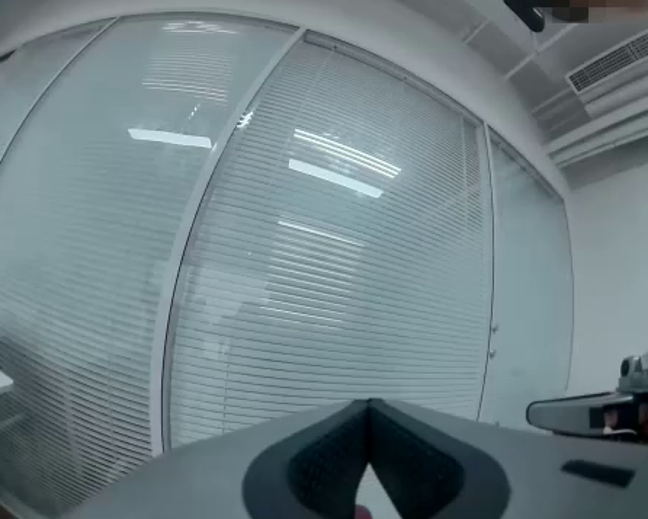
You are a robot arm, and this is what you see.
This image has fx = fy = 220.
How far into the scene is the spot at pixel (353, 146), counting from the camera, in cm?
65.8 cm
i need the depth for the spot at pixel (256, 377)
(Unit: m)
0.456 m
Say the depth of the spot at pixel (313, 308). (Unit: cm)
51.8 cm
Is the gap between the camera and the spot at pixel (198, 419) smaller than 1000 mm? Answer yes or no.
yes
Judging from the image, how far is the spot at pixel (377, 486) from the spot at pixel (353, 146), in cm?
101.8 cm
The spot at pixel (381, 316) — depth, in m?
0.549 m
